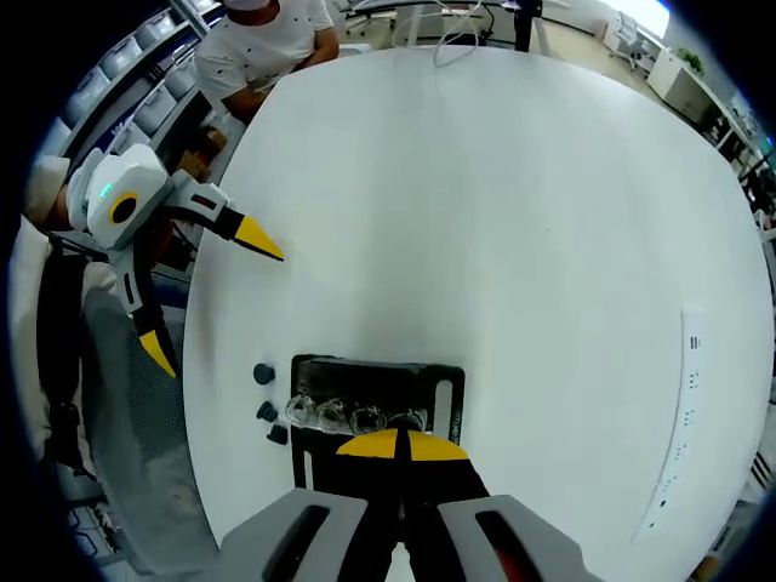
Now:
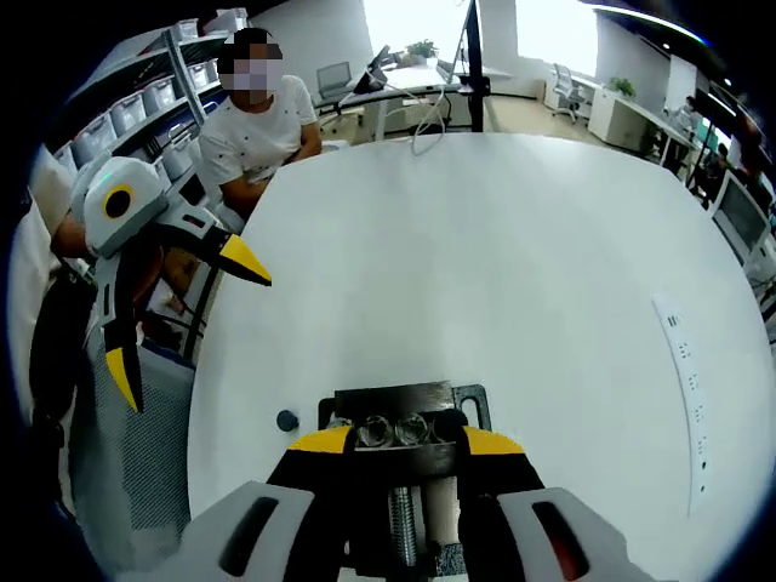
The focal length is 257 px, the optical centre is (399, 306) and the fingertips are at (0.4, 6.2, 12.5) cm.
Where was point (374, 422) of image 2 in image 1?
[331, 409]
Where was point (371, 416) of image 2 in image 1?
[330, 402]
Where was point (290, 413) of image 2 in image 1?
[266, 366]
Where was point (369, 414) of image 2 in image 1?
[330, 398]
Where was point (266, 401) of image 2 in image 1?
[247, 352]
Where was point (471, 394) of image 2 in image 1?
[448, 376]
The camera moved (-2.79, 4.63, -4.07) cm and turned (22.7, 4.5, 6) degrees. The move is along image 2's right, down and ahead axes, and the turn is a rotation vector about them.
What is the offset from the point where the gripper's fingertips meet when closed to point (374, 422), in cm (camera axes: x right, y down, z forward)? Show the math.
Match in image 1: (331, 409)
Lens distortion: small
With the camera's turn undone = (331, 409) rotated by (-22.7, -4.5, -6) degrees = (305, 576)
Shift in y = 576 - 422 = 154 px
Pixels from centre = 576 - 306 = 270 px
Depth = (focal length * move down - pixels from centre * move ahead) / shift = (257 * 4.63 - 270 * (-4.07)) / 154 = (1189.91 - (-1098.9)) / 154 = 2288.81 / 154 = 14.9 cm
Right of the camera ≈ -1.6 cm
Down from the camera ≈ 7.3 cm
Offset = (right, down, depth) - fingertips = (-1.6, 7.3, 14.9) - (0.4, 6.2, 12.5) = (-2.0, 1.1, 2.4) cm
If I closed now, would that point be between the fingertips? no
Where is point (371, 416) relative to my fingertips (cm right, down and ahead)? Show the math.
Match in image 1: (330, 402)
Lens distortion: small
With the camera's turn undone = (330, 402) rotated by (-22.7, -4.5, -6) degrees = (304, 564)
Shift in y = 564 - 416 = 148 px
Pixels from centre = 564 - 306 = 258 px
Depth = (focal length * move down - pixels from centre * move ahead) / shift = (257 * 4.63 - 258 * (-4.07)) / 148 = (1189.91 - (-1050.06)) / 148 = 2239.97 / 148 = 15.1 cm
Right of the camera ≈ -1.7 cm
Down from the camera ≈ 7.0 cm
Offset = (right, down, depth) - fingertips = (-1.7, 7.0, 15.1) - (0.4, 6.2, 12.5) = (-2.1, 0.8, 2.6) cm
If I closed now, would that point be between the fingertips? no
